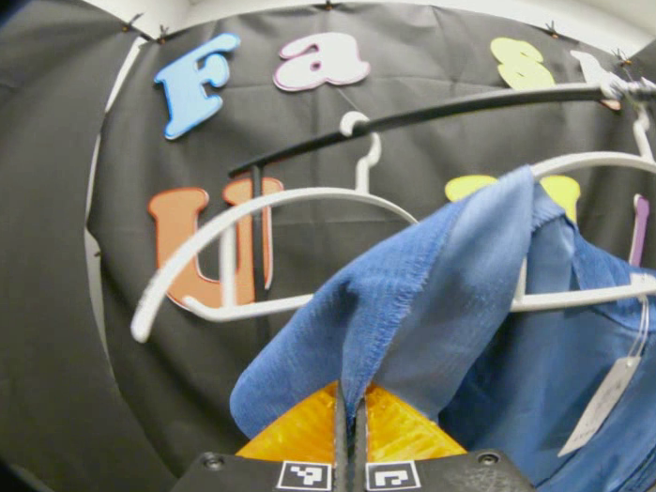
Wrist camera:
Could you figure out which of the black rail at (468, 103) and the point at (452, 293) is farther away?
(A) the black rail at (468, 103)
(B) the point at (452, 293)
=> (A)
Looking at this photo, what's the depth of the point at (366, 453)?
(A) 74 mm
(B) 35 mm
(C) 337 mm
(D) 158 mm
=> (A)
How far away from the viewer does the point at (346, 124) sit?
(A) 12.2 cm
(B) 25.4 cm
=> (B)
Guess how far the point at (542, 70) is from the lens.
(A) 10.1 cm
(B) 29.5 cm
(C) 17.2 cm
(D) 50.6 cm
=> (D)
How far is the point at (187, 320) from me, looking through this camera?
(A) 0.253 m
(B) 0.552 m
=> (B)
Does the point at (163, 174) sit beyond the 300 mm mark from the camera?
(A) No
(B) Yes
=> (B)
